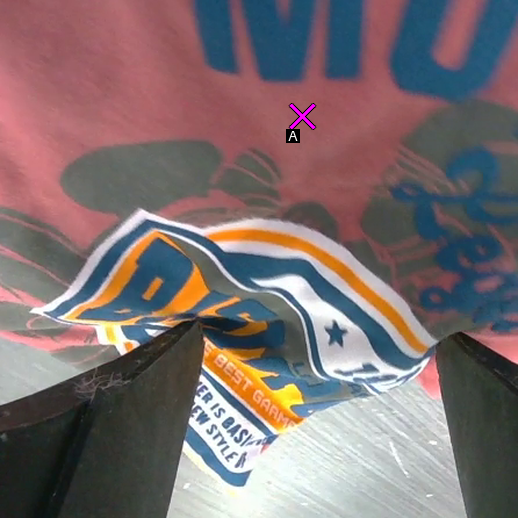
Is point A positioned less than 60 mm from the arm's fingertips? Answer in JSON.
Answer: {"value": false}
